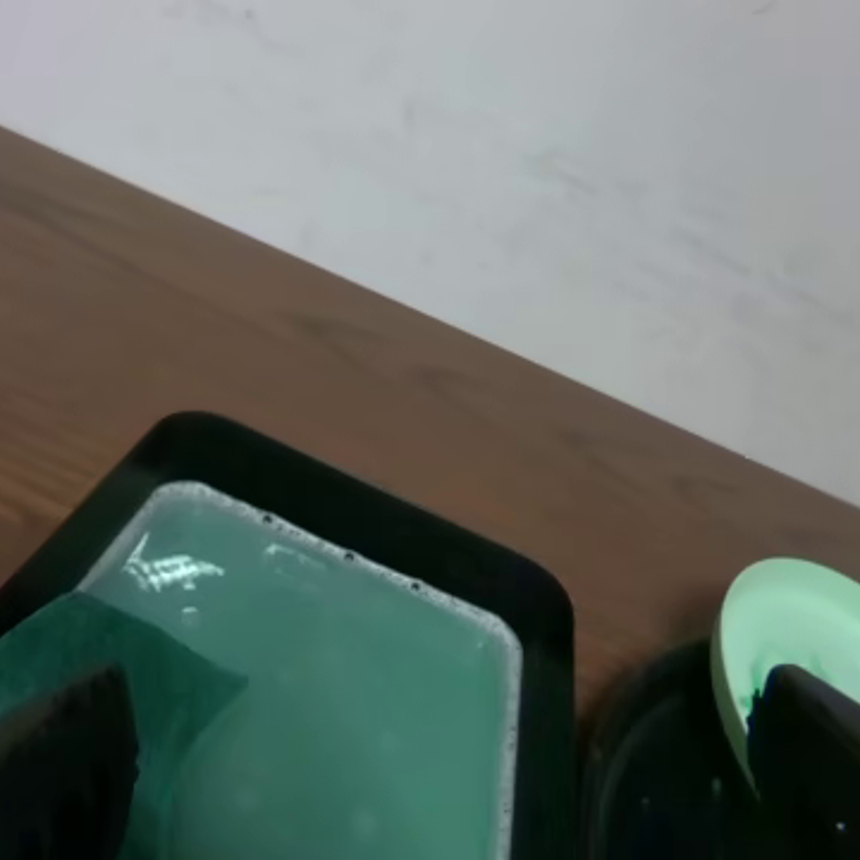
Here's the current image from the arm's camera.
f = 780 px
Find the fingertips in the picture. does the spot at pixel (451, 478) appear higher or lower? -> Higher
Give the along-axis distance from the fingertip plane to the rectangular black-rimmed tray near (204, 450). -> 8.3 in
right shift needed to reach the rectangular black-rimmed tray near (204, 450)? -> No
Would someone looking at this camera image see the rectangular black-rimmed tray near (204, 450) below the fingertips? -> No
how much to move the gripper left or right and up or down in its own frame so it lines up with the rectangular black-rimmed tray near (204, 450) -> 3.9 in left, 2.9 in down
